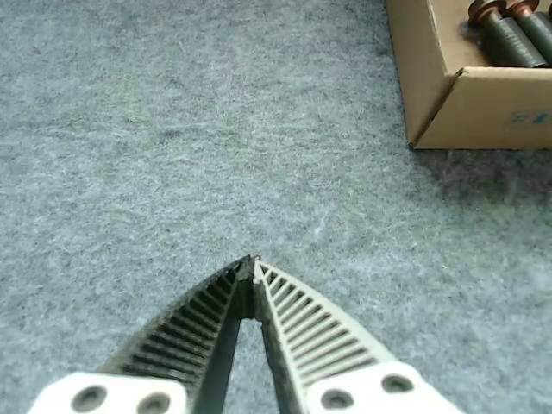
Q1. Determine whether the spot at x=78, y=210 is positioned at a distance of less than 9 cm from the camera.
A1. No

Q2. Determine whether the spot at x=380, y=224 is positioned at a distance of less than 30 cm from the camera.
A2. Yes

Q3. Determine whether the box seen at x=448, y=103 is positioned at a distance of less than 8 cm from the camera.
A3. No

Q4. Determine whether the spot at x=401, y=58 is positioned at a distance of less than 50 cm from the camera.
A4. Yes

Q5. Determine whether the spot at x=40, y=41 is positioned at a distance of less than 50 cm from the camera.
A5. Yes

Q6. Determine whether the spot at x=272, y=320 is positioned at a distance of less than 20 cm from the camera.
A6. Yes

